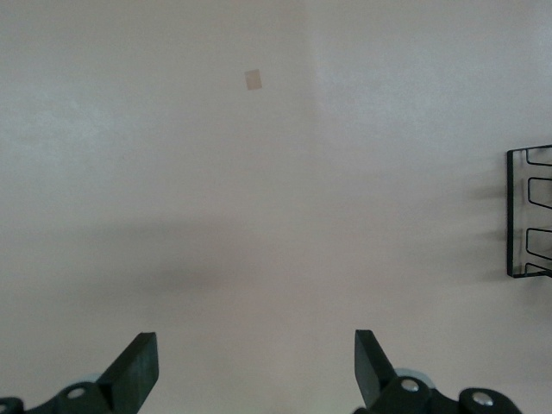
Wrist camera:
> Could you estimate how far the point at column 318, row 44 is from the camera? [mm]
532 millimetres
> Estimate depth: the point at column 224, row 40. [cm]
53.1 centimetres
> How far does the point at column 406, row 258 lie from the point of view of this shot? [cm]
59.0 centimetres
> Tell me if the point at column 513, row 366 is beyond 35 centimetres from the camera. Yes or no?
Yes
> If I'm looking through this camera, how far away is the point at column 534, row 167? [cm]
56.3 centimetres
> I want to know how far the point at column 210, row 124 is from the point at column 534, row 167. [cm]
55.3 centimetres
